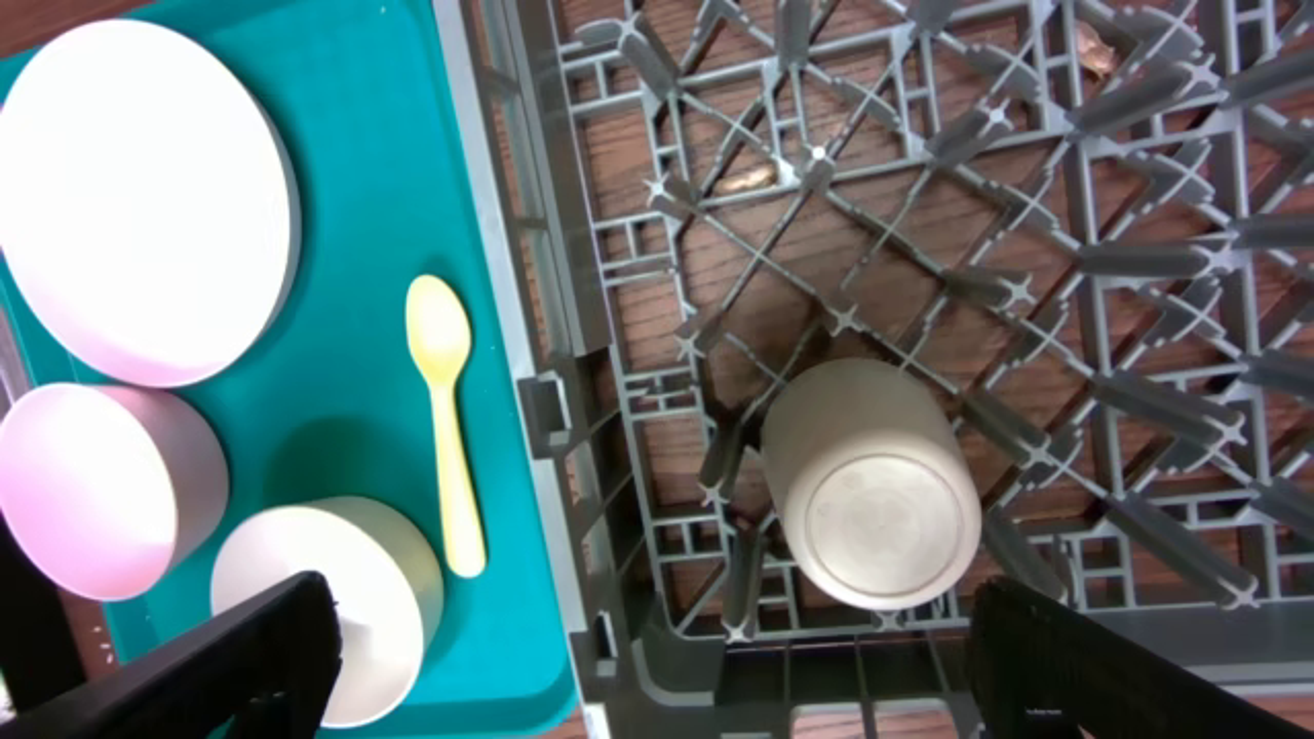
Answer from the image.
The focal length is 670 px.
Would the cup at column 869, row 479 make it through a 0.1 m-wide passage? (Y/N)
Y.

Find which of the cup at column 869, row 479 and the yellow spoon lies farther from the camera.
The yellow spoon.

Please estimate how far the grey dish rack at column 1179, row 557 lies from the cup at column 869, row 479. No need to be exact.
~0.13 m.

